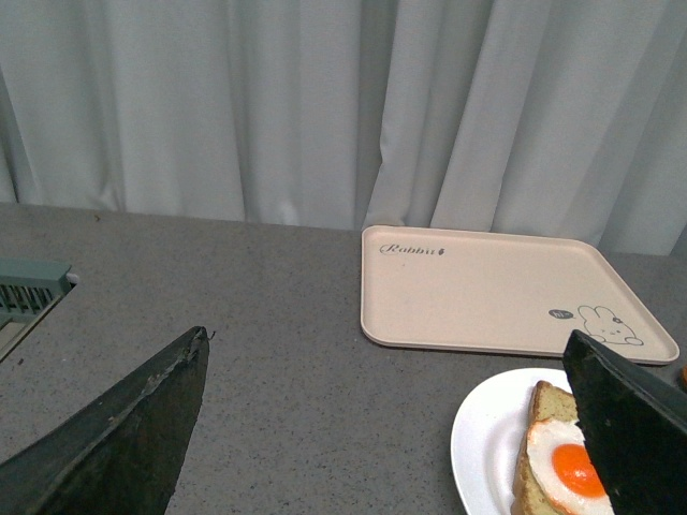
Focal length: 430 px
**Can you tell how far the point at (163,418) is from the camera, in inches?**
I'd say 3 inches.

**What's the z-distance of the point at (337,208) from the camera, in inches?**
Its depth is about 27 inches.

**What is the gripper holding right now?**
Nothing

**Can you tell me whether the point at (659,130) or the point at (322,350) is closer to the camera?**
The point at (322,350) is nearer the lens.

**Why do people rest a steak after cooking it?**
Resting lets the meat keep more of its juices when it is cut.

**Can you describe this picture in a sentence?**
A speckled grey surface in front of a pale curtain holds a pale pink tray and a white plate of egg-topped bread, with two dark gripper fingers reaching in from the bottom.

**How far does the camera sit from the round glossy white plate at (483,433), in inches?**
The depth is 15 inches.

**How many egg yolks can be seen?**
Just one

